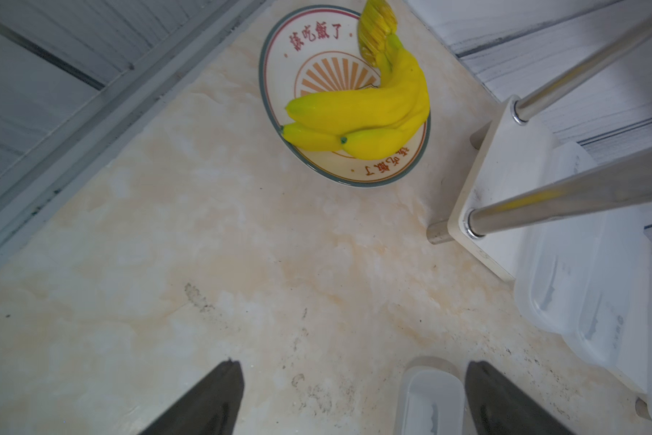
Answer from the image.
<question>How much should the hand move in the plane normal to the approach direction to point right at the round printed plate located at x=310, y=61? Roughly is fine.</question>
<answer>0.04 metres left, then 0.12 metres up.</answer>
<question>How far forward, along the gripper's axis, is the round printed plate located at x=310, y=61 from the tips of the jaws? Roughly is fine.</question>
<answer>0.26 metres forward.</answer>
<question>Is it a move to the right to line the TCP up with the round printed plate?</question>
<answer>No</answer>
